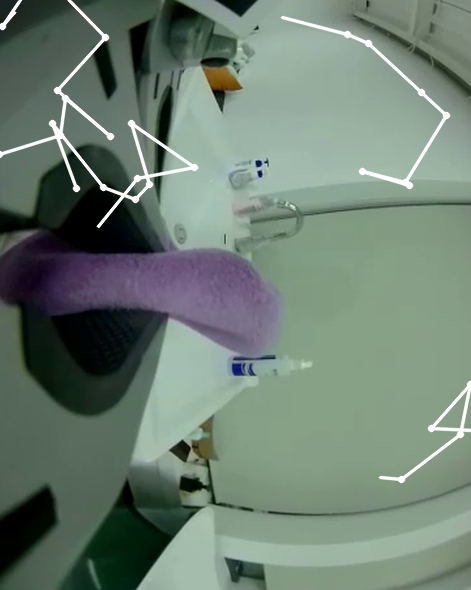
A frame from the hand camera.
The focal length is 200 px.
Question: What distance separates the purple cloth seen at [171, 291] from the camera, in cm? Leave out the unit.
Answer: 9.0

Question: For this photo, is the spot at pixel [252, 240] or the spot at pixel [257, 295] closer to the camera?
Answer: spot at pixel [257, 295]

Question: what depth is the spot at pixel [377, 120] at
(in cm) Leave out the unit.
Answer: 67.1

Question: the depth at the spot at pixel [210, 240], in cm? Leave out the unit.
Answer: 67.6

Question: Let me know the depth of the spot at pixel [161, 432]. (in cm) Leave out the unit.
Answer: 26.0

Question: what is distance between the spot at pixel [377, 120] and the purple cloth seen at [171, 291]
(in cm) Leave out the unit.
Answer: 134.8

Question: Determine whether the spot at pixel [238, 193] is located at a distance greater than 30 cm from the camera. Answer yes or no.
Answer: Yes

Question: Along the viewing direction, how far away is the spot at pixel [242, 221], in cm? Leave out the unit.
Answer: 76.5

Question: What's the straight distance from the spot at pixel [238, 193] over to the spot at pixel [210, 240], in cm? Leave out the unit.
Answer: 27.3

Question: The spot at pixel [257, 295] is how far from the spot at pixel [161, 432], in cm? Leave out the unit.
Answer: 29.0

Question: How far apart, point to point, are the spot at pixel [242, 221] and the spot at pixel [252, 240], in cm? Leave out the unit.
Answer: 14.5

